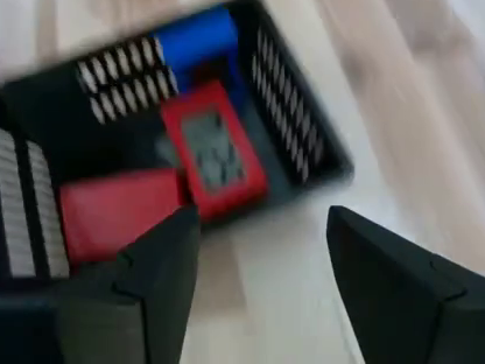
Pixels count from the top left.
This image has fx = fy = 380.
is the robot's hand on the left or right of the red block at pixel [116, 207] in this shot?
right
Should the gripper move right or left so that it ends up farther from the clock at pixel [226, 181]?
right
To reach the black slotted basket at pixel [61, 118], which way would the clock need to slide across the image, right or left?
left
